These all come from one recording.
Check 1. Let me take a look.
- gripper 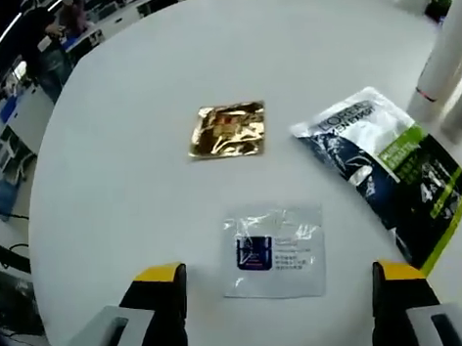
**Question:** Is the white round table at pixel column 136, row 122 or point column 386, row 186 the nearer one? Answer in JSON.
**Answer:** {"estimate": "point column 386, row 186"}

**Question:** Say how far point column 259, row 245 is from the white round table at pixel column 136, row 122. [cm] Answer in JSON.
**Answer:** {"estimate_cm": 19.3}

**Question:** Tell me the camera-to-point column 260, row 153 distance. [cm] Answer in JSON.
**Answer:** {"estimate_cm": 16.2}

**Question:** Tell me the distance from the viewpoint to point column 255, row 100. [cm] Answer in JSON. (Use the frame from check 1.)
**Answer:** {"estimate_cm": 19.6}

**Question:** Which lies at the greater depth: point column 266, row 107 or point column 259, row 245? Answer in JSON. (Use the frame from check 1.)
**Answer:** {"estimate": "point column 266, row 107"}

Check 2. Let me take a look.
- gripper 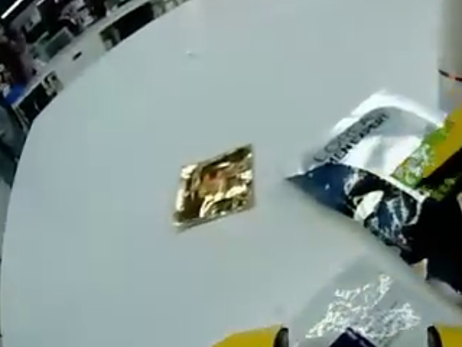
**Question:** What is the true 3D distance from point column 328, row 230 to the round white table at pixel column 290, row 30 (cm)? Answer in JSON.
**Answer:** {"estimate_cm": 31.7}

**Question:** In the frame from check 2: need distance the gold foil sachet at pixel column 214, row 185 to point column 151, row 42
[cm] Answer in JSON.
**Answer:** {"estimate_cm": 56.0}

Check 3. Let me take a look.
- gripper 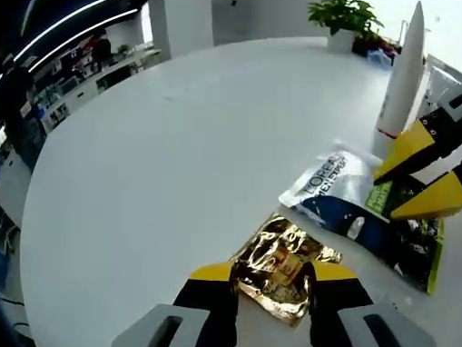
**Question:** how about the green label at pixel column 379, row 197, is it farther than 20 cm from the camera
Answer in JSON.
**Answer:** {"estimate": false}

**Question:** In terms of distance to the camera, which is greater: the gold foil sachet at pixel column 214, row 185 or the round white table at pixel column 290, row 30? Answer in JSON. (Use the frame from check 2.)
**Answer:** {"estimate": "round white table"}

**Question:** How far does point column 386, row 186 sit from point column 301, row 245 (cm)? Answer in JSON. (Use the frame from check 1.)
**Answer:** {"estimate_cm": 7.7}

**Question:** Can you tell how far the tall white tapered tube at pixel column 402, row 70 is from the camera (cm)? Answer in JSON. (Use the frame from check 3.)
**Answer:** {"estimate_cm": 10.1}

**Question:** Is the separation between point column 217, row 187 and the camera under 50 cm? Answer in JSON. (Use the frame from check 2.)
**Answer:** {"estimate": true}

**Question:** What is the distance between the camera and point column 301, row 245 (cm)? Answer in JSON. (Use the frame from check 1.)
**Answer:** {"estimate_cm": 12.1}

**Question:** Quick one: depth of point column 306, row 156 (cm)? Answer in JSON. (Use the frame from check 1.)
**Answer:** {"estimate_cm": 15.2}

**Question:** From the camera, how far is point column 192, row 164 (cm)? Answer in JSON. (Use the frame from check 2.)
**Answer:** {"estimate_cm": 26.6}

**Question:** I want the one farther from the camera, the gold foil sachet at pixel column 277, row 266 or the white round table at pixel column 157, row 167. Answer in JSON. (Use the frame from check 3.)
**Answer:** {"estimate": "white round table"}

